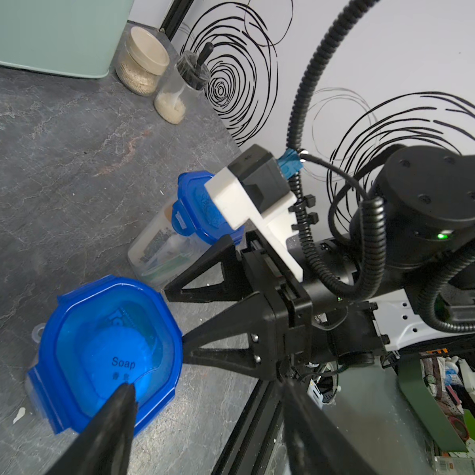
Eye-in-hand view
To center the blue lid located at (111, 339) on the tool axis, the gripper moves 5.7 cm left and 3.3 cm down.
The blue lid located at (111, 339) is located 8.6 cm from the end effector's fingertips.
